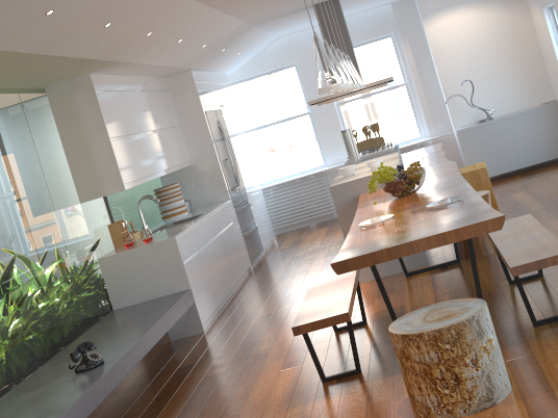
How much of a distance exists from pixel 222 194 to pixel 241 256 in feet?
2.39

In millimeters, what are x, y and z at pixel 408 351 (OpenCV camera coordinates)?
(572, 629, 4108)

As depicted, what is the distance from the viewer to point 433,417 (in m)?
4.11

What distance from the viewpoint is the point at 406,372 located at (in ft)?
13.7

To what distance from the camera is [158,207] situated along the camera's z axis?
931 cm

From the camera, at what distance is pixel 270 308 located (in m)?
7.71

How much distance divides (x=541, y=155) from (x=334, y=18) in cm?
332

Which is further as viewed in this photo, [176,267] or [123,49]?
[176,267]

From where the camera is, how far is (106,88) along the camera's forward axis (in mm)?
7736

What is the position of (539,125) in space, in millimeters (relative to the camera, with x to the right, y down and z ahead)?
(3151, -1010, 11030)

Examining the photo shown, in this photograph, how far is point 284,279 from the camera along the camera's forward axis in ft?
29.2

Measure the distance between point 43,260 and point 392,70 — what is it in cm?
685

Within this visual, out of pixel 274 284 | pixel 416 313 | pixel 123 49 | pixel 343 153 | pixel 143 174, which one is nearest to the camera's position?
pixel 416 313

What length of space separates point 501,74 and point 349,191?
187 inches

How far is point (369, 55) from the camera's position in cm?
1226

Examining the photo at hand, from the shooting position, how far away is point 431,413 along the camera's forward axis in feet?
13.5

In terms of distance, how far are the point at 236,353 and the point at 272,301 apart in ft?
4.98

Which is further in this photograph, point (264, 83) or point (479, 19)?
point (264, 83)

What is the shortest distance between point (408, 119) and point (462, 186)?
636cm

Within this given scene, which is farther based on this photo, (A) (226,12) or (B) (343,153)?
(B) (343,153)

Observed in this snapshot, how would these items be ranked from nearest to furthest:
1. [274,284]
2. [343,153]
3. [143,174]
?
[143,174], [274,284], [343,153]

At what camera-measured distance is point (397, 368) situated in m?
5.02

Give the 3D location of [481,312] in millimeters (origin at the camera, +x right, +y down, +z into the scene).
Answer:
(893, 455, 4086)
